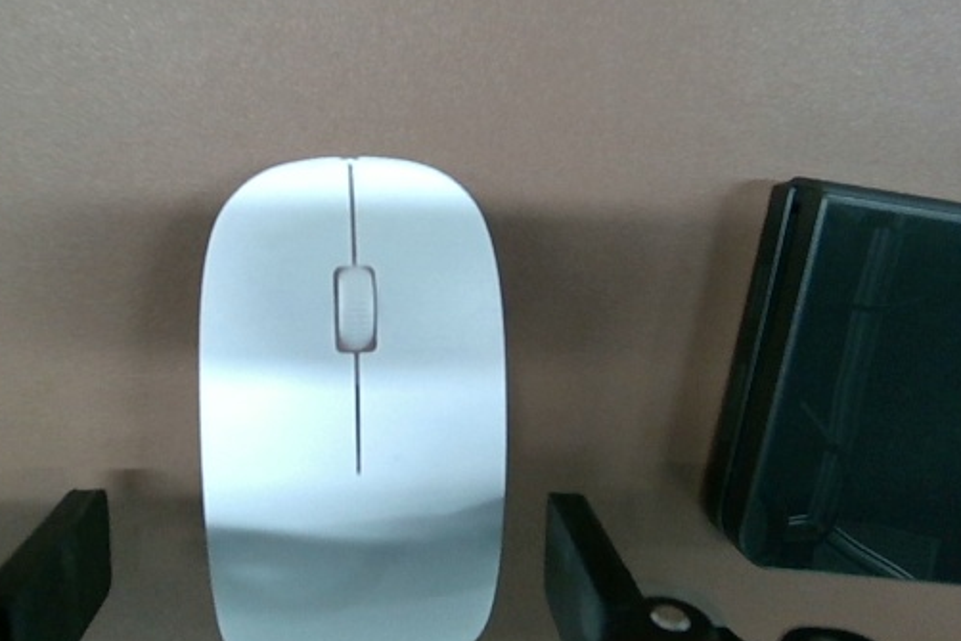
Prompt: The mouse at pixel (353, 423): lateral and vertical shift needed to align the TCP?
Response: 6 millimetres to the right, 28 millimetres up

